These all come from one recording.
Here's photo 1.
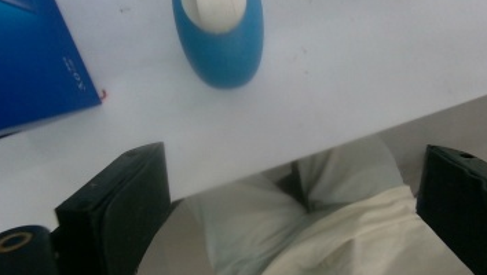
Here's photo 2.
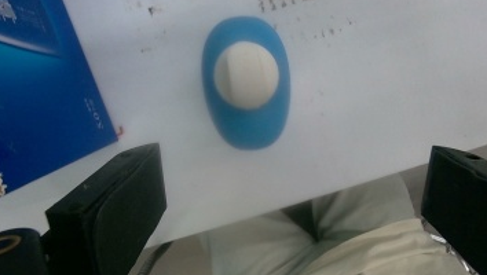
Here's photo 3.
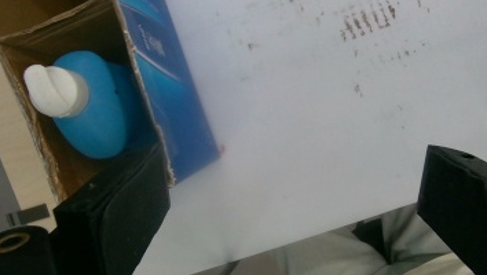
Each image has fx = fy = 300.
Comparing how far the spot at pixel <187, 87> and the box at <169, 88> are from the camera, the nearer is the box at <169, 88>.
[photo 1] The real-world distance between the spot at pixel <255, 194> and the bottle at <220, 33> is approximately 40 cm.
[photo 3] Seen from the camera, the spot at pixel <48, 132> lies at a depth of 25 cm.
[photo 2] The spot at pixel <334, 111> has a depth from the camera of 34 cm.
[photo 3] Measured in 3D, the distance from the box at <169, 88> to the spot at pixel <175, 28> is 14 cm.
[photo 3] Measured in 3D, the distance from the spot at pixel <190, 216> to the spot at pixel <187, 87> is 17 cm.
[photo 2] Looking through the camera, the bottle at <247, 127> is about 17 cm away.
